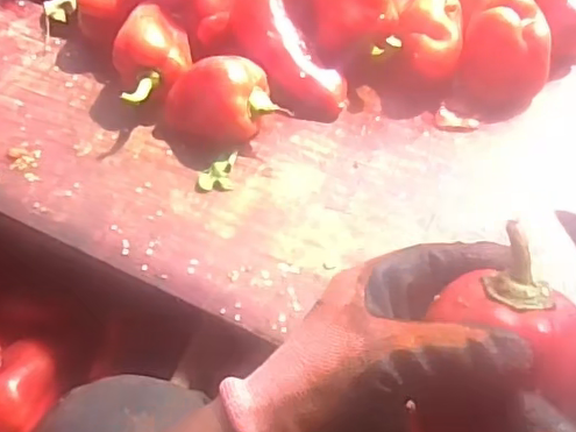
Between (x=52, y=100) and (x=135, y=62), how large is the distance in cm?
11.4

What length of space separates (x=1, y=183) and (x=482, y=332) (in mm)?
477

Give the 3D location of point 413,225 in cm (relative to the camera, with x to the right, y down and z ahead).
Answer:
(10.8, 0.8, 55.9)

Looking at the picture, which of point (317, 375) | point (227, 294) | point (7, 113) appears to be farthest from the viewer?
point (7, 113)

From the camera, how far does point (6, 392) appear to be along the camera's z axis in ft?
1.923

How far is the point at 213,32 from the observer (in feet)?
2.175

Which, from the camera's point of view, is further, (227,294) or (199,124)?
(199,124)

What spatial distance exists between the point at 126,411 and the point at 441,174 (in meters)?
0.353

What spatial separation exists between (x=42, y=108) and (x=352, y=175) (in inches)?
12.62

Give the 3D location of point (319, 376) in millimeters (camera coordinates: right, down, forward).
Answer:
(14, 71, 297)

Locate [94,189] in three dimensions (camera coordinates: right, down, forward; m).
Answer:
(-0.176, -0.025, 0.599)

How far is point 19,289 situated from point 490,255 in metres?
0.510

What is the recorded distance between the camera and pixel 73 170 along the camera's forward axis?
0.613m

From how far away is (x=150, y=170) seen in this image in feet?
1.987

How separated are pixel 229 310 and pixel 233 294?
14 mm

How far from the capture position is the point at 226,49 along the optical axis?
0.670 m

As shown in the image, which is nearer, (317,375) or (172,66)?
(317,375)

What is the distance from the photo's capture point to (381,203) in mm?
572

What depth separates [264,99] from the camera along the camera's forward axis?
0.593 m

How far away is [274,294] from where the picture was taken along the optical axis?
0.530 m

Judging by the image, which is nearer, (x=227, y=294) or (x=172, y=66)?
(x=227, y=294)

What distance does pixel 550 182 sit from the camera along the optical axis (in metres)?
0.582

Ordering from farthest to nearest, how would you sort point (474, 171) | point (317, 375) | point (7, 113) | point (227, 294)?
point (7, 113) > point (474, 171) > point (227, 294) > point (317, 375)
